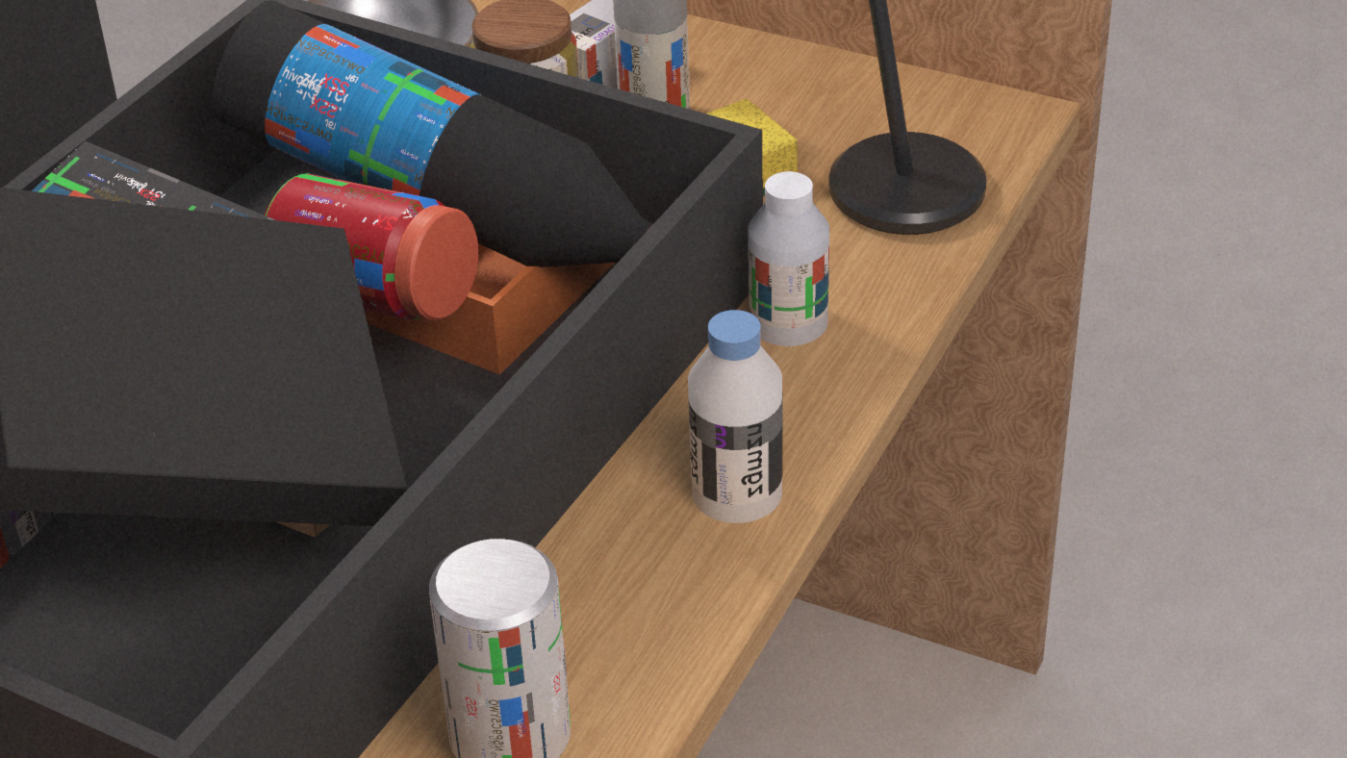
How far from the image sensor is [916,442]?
2.008 m

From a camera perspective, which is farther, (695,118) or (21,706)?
(695,118)

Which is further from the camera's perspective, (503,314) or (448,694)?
(503,314)

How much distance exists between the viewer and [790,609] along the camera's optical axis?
86.22 inches

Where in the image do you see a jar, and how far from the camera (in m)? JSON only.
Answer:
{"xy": [391, 242], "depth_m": 1.395}

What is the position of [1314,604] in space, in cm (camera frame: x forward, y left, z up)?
(217.4, -59.8, -21.1)

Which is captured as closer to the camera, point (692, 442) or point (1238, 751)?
point (692, 442)

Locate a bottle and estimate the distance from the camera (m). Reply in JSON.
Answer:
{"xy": [789, 263], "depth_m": 1.475}

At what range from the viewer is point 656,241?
1.409 metres

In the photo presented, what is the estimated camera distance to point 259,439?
1265mm

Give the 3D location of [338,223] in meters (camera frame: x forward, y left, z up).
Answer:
(1.414, 0.204, 0.094)

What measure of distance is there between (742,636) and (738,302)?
30.1 cm

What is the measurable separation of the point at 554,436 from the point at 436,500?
0.413 feet

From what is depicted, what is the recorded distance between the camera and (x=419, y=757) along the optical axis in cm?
125.9

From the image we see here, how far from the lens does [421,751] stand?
1.262 meters

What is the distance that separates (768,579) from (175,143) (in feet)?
1.779

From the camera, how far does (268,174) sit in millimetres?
1682

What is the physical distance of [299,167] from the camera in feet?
5.535

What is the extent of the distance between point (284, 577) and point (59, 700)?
24.2 cm
